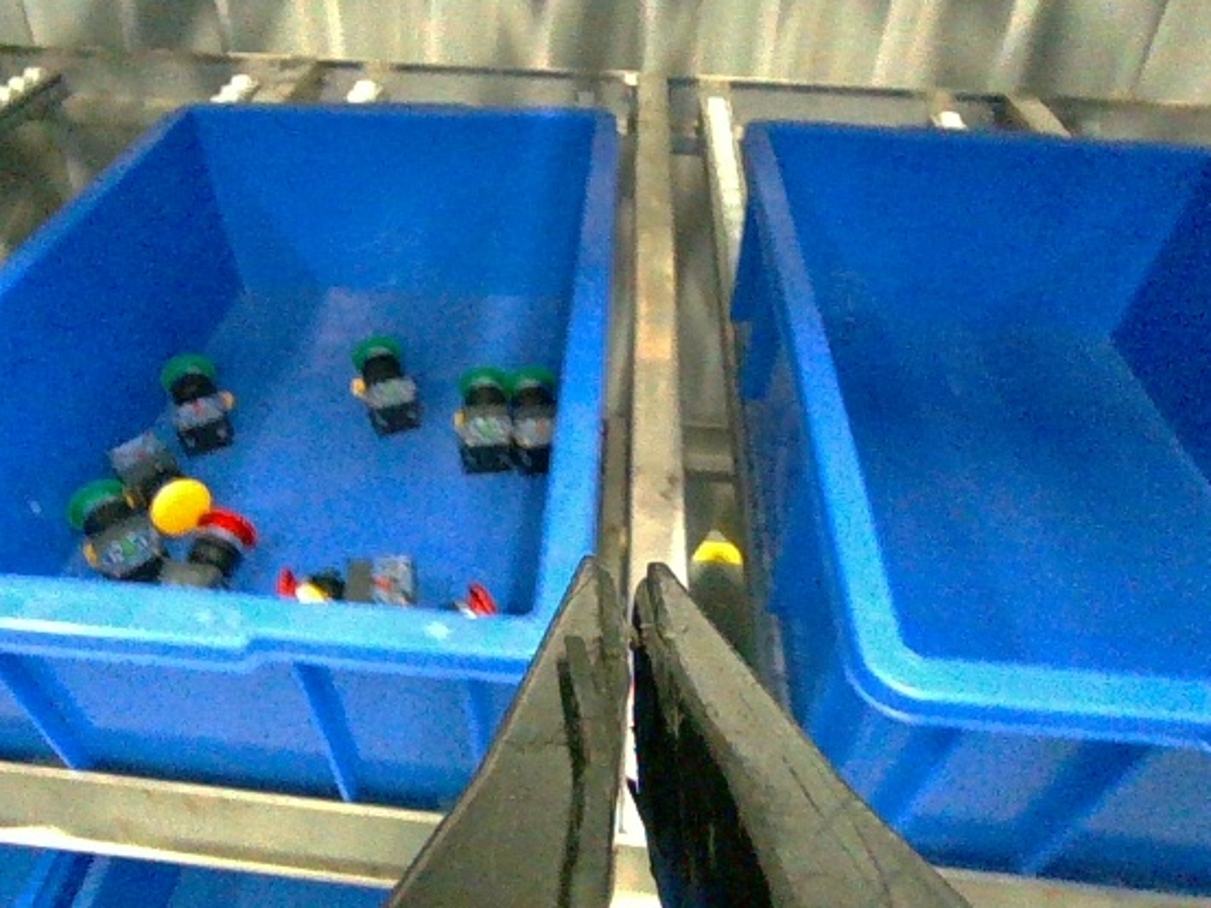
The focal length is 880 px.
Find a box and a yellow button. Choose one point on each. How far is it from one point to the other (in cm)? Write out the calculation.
Box: pixel (836, 513), depth ≈ 35.3 cm
Yellow button: pixel (178, 504), depth ≈ 54.5 cm
Difference across the image ≈ 34.7 cm
Depth difference = 54.5 − 35.3 = 19.2 cm
Straight-line distance = √(difference across the image² + depth difference²) = √(34.7² + 19.2²) = 39.7 cm
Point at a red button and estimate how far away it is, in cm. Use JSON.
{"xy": [226, 534], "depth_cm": 53.4}
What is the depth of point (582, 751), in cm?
6.9
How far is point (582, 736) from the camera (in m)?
0.071
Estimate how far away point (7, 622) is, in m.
0.323
